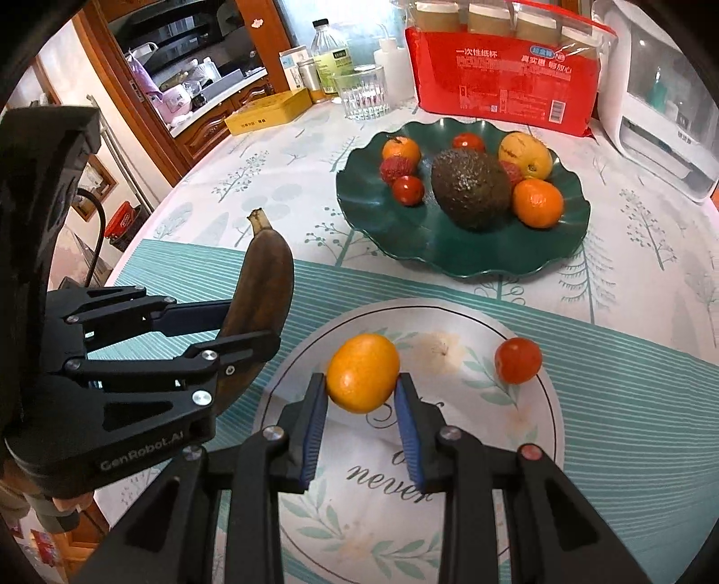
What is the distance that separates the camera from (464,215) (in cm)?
18.1

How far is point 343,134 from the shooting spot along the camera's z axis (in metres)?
0.347

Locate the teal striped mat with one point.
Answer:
(607, 360)

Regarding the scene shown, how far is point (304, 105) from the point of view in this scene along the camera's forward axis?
45.0 centimetres

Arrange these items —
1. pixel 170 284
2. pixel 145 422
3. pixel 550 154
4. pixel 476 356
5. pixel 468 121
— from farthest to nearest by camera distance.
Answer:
pixel 468 121 > pixel 170 284 > pixel 550 154 > pixel 476 356 > pixel 145 422

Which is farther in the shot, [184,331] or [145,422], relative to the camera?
[184,331]

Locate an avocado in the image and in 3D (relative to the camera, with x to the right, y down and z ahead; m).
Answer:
(470,189), at (0.076, -0.083, 0.167)

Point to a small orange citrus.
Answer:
(363, 378)

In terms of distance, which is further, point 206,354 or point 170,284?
point 170,284

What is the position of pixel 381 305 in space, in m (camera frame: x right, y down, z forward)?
(0.015, -0.003, 0.196)

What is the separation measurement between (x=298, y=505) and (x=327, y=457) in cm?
4.1

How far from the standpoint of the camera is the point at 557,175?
20.0 cm

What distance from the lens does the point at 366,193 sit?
23.9cm

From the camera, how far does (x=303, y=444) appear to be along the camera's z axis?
0.075 metres

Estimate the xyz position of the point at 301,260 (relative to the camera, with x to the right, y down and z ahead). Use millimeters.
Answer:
(-52, -42, 234)

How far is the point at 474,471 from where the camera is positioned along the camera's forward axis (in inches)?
2.36

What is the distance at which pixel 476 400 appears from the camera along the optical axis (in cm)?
15.0

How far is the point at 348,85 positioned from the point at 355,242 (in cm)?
29.7

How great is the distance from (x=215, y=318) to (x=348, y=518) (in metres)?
0.146

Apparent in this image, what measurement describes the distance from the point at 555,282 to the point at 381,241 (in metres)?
0.139
